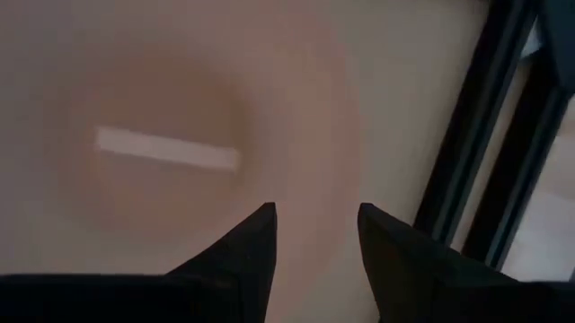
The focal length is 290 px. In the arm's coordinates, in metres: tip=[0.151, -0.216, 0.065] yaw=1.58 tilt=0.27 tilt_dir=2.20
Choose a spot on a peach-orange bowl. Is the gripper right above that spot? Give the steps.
Peach-orange bowl: pixel (180, 143)
Where the gripper would land: (280, 169)
Error right in the image ≈ -0.057 m
Error up in the image ≈ 0.018 m
Image right, in the arm's axes = (cos(yaw), sin(yaw)) = (cos(1.58), sin(1.58)) = (-0.009, 1.000)
Image up, in the arm's axes = (-sin(yaw), cos(yaw)) = (-1.000, -0.009)
Move = error right × image right + error up × image up = -0.057 × (-0.009, 1.000) + 0.018 × (-1.000, -0.009) = (-0.017, -0.057) m
New position = tip + move = (0.151, -0.216) + (-0.017, -0.057) = (0.134, -0.273) m
Length of the move = √((-0.017)² + (-0.057)²) = 0.059 m
Lined up (within 0.02 m)? 0.059 ≥ 0.02, so no
